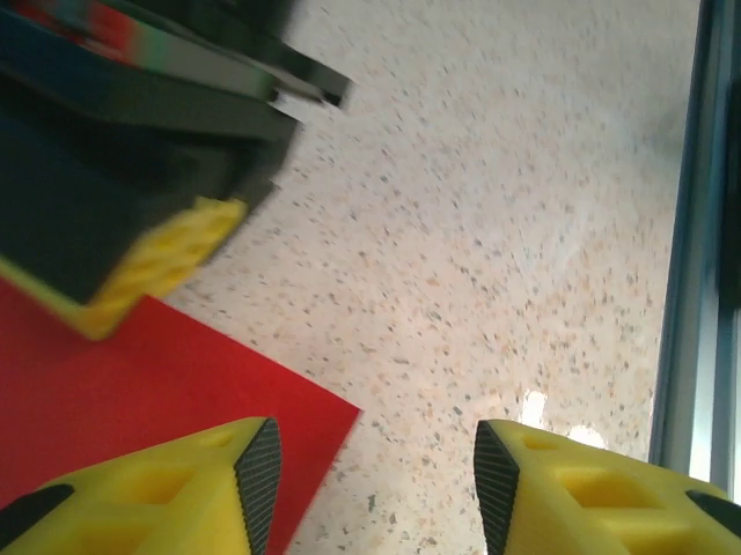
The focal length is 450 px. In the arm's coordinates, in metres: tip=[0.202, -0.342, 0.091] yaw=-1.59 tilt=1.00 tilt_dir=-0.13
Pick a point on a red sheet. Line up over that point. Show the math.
Red sheet: at (116, 382)
Spot straight below the gripper: (342, 479)
Offset right in the image ≈ -0.072 m
Offset up in the image ≈ 0.023 m
Image right, in the arm's axes = (cos(yaw), sin(yaw)) = (cos(-1.59), sin(-1.59)) = (-0.019, -1.000)
Image up, in the arm's axes = (-sin(yaw), cos(yaw)) = (1.000, -0.019)
Move = offset right × image right + offset up × image up = -0.072 × (-0.019, -1.000) + 0.023 × (1.000, -0.019) = (0.024, 0.072) m
Target = tip + move = (0.202, -0.342) + (0.024, 0.072) = (0.226, -0.270) m
Distance to move = √(0.024² + 0.072²) = 0.076 m
Lined up already (within 0.02 m)? 0.076 ≥ 0.02, so no
